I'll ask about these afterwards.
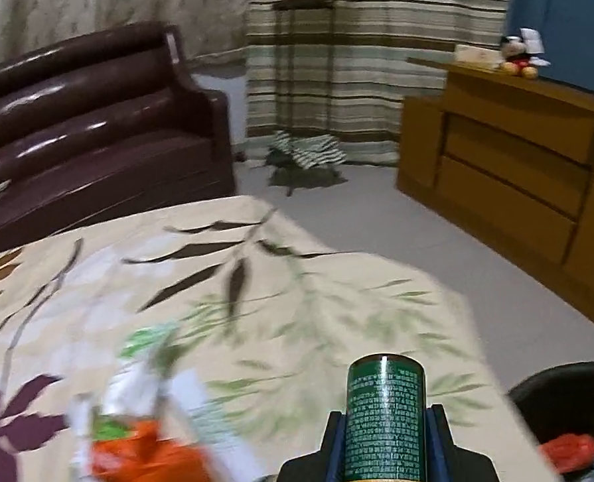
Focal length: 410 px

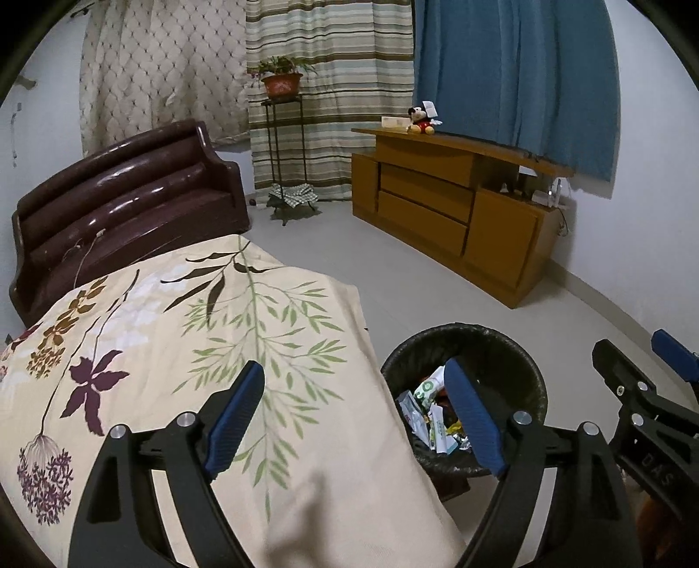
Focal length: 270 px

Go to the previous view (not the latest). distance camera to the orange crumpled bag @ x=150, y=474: 14.3 centimetres.
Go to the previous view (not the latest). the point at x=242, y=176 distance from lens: 231.8 centimetres.
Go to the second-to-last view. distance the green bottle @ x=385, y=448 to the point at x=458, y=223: 167.6 centimetres.
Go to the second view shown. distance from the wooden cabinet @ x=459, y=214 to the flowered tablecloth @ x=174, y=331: 126.4 centimetres.
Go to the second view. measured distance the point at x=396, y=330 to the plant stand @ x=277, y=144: 164.6 centimetres.
